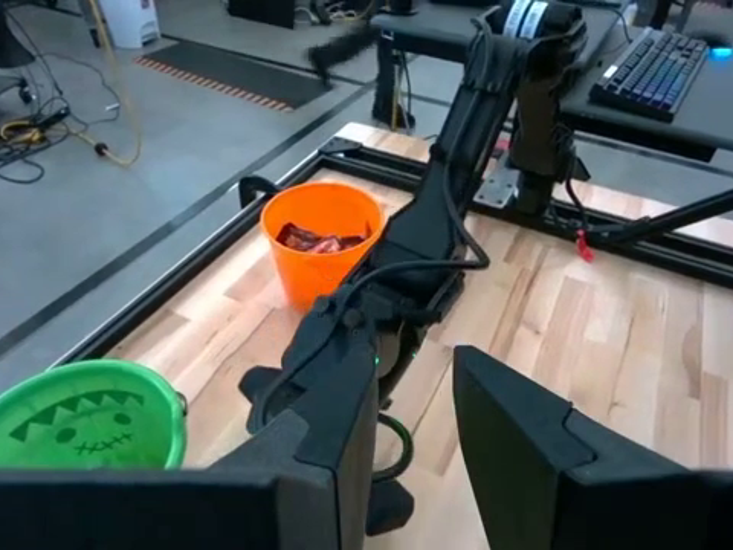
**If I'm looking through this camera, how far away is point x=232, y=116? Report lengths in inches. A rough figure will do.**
About 117 in.

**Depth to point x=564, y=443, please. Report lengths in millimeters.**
Somewhere near 64 mm.

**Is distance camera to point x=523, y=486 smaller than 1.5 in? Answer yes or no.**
no

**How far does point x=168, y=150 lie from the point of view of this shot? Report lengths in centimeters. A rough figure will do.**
267 cm or so.

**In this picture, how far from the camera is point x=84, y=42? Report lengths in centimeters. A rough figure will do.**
Looks like 383 cm.

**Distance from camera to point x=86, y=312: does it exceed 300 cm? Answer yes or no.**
no

